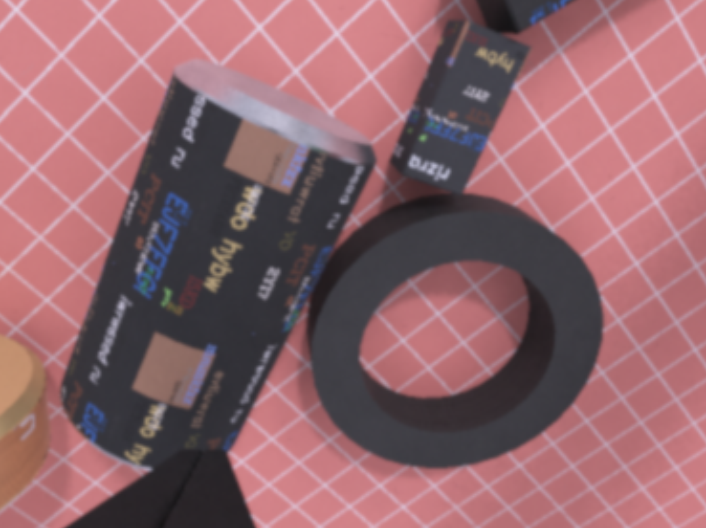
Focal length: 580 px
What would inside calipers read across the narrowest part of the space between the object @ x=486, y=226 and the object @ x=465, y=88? 0.5 cm
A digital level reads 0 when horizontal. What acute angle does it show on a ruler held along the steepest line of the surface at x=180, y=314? 10°
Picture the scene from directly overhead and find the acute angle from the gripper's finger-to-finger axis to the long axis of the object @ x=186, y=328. 65°
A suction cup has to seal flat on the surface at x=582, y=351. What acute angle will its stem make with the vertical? 0°
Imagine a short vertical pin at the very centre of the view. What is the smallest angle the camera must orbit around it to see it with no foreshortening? 66°
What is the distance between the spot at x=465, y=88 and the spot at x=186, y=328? 11.6 cm
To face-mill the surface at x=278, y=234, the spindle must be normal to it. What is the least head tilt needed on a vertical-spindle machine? 18°
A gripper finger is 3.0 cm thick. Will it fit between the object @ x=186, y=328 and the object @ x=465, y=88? nope
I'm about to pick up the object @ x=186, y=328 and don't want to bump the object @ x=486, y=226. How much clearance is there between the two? 1.1 cm
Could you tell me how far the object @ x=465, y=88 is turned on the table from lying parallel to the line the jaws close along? 70°
